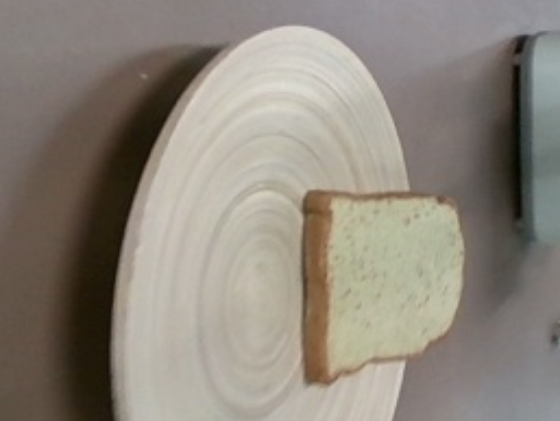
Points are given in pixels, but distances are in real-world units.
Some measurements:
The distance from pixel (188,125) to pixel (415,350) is 0.262 m.
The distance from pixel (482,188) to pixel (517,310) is 0.235 m.
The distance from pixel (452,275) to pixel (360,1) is 0.203 m.
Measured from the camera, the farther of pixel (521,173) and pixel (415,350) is pixel (521,173).
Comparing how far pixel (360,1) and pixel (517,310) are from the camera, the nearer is pixel (360,1).
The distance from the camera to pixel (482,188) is 0.883 m.
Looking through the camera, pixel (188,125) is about 0.367 m away.
